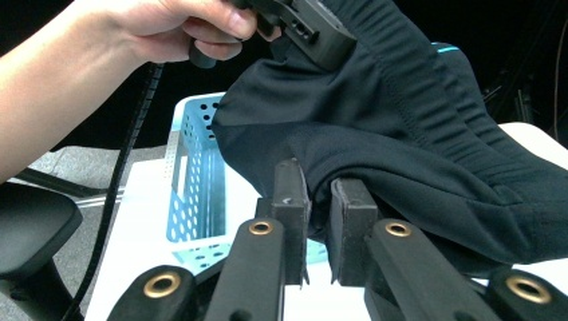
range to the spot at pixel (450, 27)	0.970m
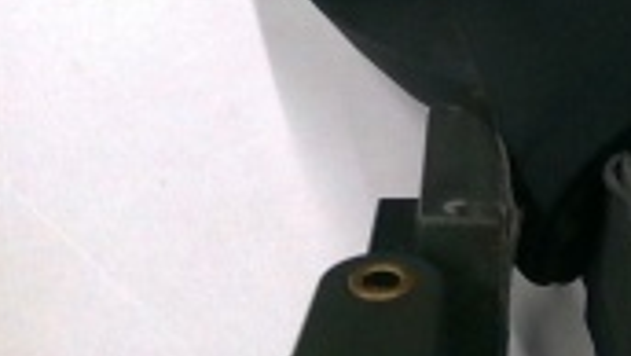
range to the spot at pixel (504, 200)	0.074m
